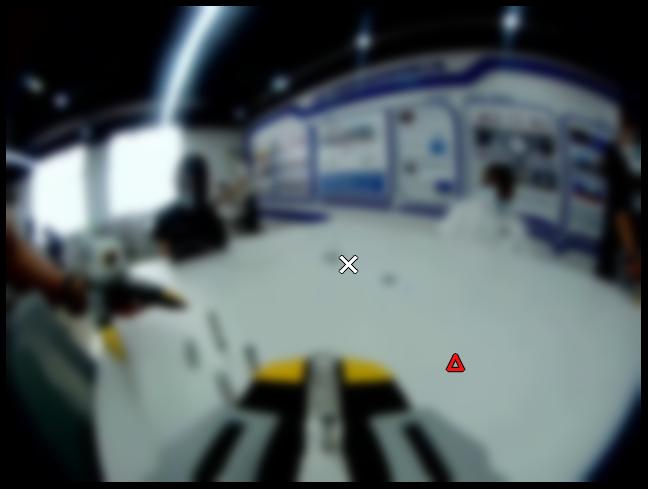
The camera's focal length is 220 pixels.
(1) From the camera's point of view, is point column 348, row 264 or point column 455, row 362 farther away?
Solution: Farther: point column 348, row 264
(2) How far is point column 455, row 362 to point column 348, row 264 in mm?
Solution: Straight line: 394 millimeters.
